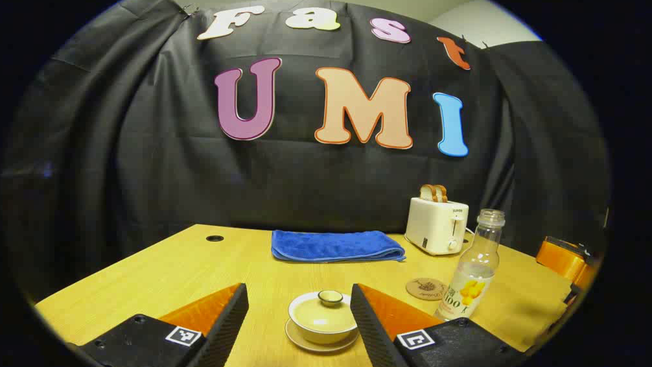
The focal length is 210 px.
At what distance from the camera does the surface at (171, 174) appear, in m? About 0.589m.
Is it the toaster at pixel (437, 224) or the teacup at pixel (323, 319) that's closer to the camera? The teacup.
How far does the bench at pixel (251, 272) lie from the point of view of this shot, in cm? About 36.7cm.
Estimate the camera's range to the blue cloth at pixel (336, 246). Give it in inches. About 19.6in.
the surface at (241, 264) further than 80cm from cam No.
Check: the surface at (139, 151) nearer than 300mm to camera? No.
